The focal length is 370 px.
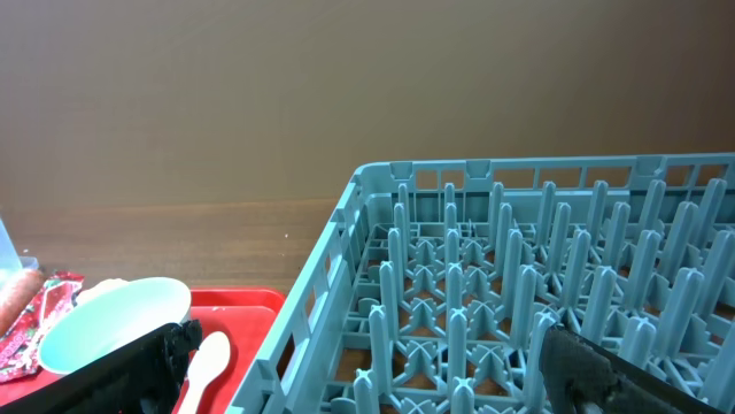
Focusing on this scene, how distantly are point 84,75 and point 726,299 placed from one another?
869mm

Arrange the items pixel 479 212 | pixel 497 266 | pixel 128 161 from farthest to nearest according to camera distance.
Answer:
pixel 128 161 > pixel 479 212 > pixel 497 266

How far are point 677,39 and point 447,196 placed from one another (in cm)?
37.8

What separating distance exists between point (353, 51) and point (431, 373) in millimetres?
443

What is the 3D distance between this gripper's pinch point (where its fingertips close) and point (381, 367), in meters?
0.185

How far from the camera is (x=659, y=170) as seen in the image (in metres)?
0.419

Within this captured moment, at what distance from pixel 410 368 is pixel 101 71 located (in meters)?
0.645

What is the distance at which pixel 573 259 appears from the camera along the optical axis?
0.313 meters

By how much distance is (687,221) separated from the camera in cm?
33.2

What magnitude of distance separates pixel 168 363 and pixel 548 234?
416 millimetres

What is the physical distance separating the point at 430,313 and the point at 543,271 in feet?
0.466

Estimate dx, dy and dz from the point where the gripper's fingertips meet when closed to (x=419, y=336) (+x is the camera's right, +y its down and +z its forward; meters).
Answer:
(0.049, 0.080, 0.231)

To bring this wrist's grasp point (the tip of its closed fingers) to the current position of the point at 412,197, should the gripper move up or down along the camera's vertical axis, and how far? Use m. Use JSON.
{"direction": "up", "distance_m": 0.046}

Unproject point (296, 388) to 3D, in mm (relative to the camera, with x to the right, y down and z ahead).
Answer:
(-43, 117, 238)

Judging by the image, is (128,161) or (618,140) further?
(128,161)

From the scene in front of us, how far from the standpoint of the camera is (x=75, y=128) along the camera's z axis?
640 millimetres

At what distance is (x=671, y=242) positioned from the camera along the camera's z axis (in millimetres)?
348

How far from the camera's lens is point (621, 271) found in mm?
382

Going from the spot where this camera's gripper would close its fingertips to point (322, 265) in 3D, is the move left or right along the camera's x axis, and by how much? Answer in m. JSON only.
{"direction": "left", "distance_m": 0.033}

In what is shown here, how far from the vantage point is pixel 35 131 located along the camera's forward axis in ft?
2.137

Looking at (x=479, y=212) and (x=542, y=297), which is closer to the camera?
(x=542, y=297)

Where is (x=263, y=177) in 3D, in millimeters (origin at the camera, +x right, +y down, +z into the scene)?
(-174, -48, 647)

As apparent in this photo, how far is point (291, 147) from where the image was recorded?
61.8 centimetres

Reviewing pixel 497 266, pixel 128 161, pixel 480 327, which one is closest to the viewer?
pixel 480 327

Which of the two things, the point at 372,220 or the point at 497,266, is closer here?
the point at 497,266

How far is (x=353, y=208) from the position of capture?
1.346 feet

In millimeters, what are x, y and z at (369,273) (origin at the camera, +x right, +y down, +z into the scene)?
(6, 74, 411)
